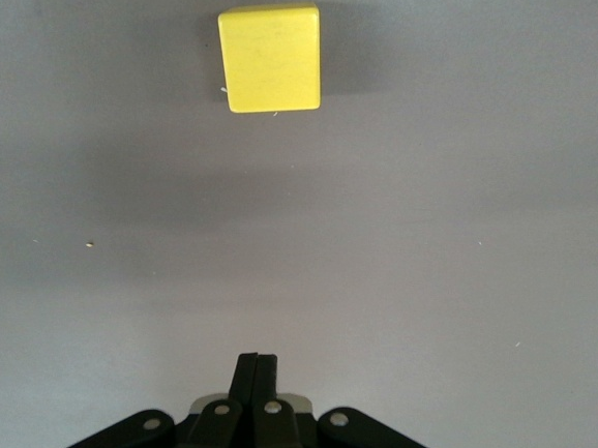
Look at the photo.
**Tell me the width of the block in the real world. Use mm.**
49

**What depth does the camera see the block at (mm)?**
202

